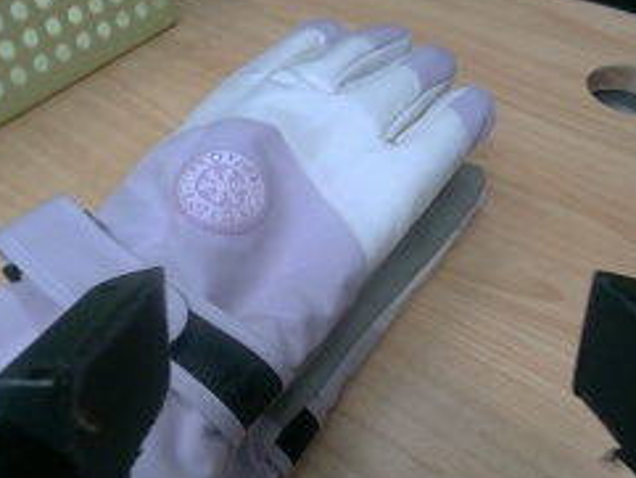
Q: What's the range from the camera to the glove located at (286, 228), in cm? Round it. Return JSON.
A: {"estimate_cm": 18}
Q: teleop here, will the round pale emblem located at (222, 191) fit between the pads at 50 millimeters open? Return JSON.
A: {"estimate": true}
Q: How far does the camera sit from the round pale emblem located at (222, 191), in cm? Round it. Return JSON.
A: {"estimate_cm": 18}
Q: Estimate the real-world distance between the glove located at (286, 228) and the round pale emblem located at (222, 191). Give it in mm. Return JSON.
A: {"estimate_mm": 23}
